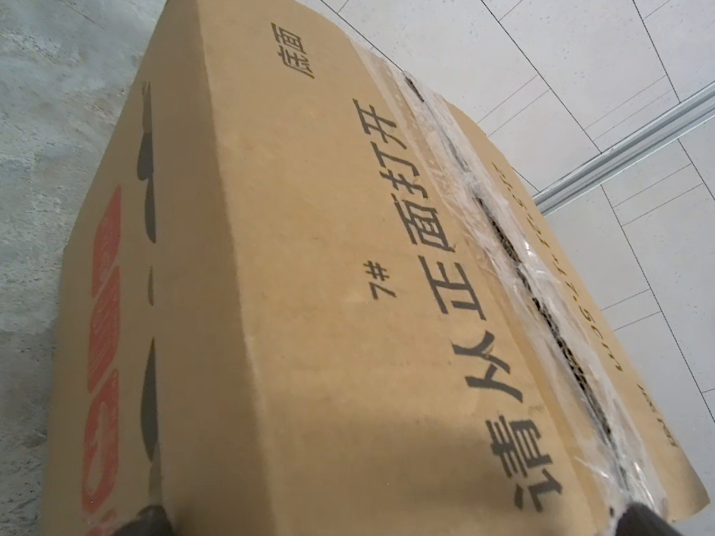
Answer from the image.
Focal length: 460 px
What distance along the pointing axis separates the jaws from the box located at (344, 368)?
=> 2.0cm
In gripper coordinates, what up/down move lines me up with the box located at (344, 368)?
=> 2.3cm up
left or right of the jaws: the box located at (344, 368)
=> left
